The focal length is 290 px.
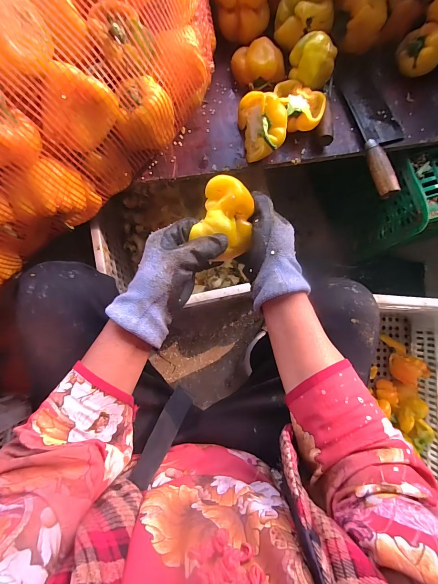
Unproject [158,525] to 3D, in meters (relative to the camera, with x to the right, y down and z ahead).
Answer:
(-0.047, 0.179, 0.225)

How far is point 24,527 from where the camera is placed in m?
0.19

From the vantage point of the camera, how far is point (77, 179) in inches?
14.86

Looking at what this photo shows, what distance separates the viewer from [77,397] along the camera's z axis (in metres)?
0.28

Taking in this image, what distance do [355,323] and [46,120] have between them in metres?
0.44

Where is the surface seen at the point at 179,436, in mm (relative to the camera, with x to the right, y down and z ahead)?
(-54, 196, 399)

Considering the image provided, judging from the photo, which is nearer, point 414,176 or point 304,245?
point 414,176

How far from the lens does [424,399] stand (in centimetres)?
80.3

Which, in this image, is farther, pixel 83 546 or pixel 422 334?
pixel 422 334

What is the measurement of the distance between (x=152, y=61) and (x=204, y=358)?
67.1 centimetres

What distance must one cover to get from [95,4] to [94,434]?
17.52 inches

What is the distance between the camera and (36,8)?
0.30 metres

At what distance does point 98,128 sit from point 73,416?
0.32 metres

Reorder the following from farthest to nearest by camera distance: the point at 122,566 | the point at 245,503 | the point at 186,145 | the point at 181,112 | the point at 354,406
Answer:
the point at 186,145, the point at 181,112, the point at 354,406, the point at 245,503, the point at 122,566

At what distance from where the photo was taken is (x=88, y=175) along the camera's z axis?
1.281 ft

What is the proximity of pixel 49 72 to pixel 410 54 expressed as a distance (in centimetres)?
56.1

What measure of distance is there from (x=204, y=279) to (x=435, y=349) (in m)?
0.64

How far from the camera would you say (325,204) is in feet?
2.73

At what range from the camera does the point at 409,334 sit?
33.85 inches

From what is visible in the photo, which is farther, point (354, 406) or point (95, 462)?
point (354, 406)

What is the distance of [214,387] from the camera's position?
2.690 feet

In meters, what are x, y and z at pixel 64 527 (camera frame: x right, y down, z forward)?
(-0.108, 0.164, 0.205)

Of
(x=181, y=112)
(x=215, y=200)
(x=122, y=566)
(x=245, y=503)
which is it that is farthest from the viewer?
(x=181, y=112)
